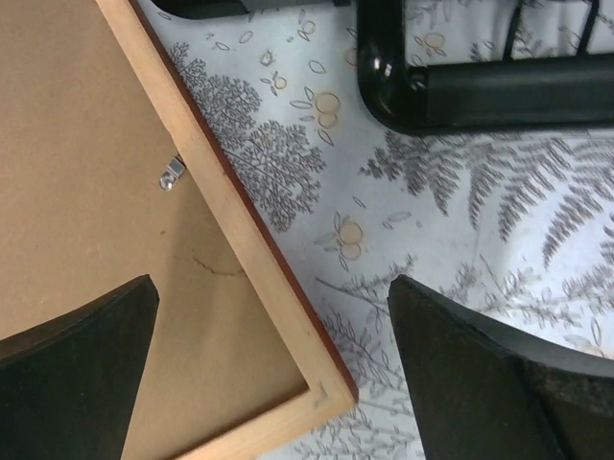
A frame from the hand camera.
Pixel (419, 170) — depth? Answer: ~18.2cm.
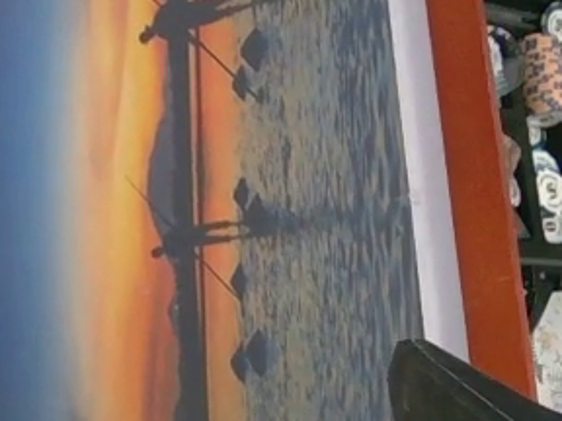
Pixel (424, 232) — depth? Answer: ~35.0cm.
